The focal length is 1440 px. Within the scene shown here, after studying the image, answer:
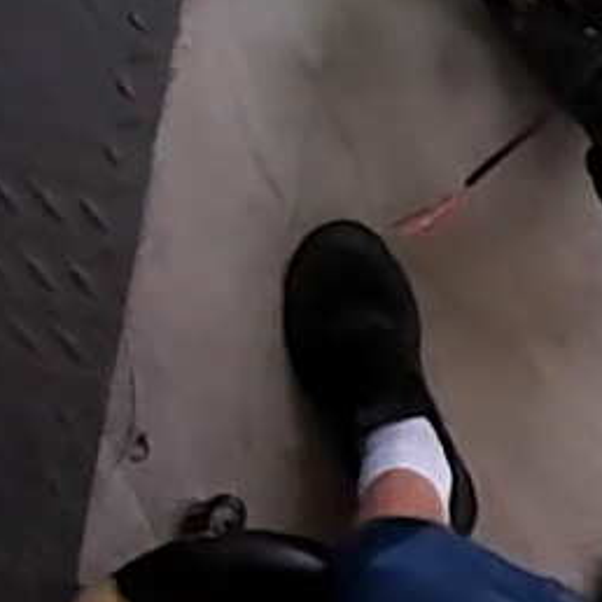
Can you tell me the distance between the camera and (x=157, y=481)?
1.259 metres

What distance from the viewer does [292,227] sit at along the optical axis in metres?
1.247

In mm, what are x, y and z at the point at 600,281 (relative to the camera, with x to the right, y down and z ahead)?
(248, -17, 1214)

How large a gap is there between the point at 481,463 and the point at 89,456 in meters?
0.339

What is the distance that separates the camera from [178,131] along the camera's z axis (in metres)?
1.252

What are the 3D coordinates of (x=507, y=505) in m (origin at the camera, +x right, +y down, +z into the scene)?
(0.175, 0.173, 1.243)

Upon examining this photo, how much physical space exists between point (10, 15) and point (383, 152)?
0.342 meters

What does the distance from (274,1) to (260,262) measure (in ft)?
0.736

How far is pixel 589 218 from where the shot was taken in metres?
1.207

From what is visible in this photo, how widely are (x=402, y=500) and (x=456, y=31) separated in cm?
41.6

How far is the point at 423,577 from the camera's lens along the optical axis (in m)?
0.755

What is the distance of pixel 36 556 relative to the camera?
1260 mm

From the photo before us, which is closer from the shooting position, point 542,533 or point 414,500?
point 414,500

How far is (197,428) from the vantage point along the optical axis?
126.1 centimetres

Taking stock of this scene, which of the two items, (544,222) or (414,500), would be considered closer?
(414,500)

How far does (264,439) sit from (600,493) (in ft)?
0.942

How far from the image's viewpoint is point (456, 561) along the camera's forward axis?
793 millimetres

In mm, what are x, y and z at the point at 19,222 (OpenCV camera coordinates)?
(-244, -68, 1242)

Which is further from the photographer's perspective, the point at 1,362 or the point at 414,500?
the point at 1,362

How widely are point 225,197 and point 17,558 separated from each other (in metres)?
0.366

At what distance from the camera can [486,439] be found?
4.078 feet
